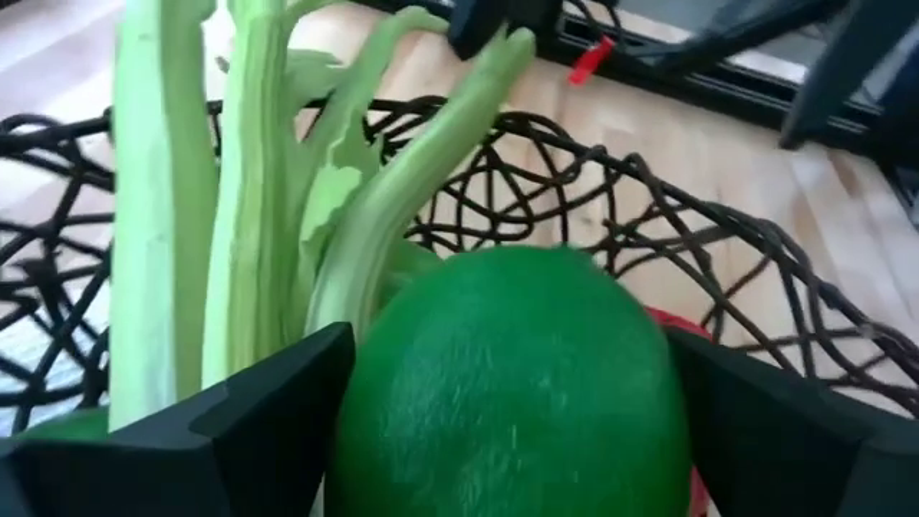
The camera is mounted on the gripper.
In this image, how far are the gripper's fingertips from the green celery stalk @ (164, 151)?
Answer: 9.1 centimetres
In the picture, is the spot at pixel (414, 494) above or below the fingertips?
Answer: below
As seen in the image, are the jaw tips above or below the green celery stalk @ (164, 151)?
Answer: below
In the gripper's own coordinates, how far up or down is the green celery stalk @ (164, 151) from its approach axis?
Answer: 4.3 centimetres up
